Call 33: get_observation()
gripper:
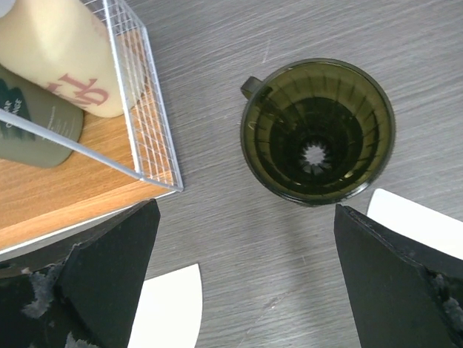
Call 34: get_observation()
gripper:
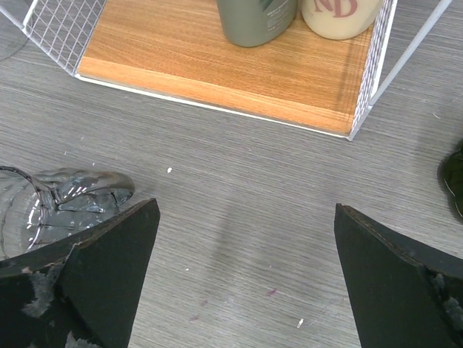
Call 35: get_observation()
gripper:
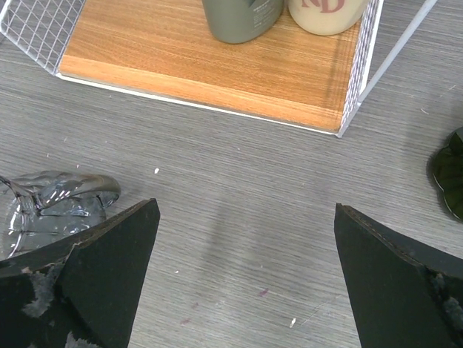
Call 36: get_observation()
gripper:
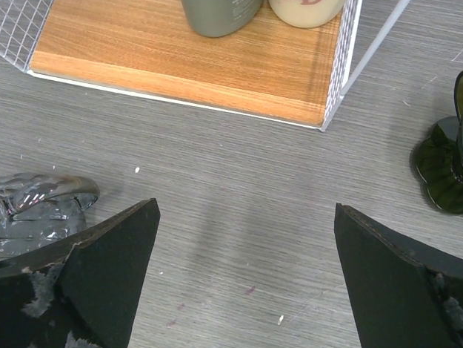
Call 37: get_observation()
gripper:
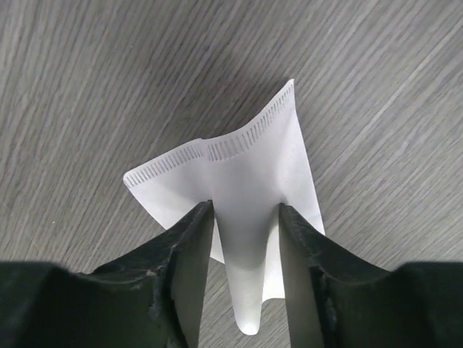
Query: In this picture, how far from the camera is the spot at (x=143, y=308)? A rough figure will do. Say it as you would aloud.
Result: Fifty-six millimetres
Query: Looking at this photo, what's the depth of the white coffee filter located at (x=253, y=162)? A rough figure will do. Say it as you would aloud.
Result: One hundred thirty-five millimetres
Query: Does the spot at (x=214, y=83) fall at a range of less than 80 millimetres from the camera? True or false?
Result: False
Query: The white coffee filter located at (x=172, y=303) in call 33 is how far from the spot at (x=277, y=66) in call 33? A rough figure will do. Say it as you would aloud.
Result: Two hundred fifty-four millimetres
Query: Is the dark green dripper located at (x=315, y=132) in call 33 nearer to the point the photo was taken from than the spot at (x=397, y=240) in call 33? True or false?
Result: False
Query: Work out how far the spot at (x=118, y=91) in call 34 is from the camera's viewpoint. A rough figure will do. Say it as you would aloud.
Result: Three hundred fifty-two millimetres
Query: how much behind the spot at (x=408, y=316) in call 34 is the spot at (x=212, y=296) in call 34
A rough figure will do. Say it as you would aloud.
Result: Two hundred twelve millimetres
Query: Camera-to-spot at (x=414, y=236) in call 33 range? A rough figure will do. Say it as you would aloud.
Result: Two hundred sixty-four millimetres
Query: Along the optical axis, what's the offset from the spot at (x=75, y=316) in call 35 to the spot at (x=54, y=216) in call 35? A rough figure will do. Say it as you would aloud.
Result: One hundred fifty-eight millimetres
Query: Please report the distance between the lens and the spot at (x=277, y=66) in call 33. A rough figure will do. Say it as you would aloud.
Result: Three hundred twenty-three millimetres
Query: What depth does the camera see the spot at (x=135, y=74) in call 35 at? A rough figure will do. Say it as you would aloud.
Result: Three hundred twenty-nine millimetres
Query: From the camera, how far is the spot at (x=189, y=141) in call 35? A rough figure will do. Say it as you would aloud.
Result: Three hundred twenty millimetres
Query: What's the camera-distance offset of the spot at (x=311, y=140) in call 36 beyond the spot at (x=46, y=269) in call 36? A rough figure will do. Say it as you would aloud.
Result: Two hundred twenty-seven millimetres
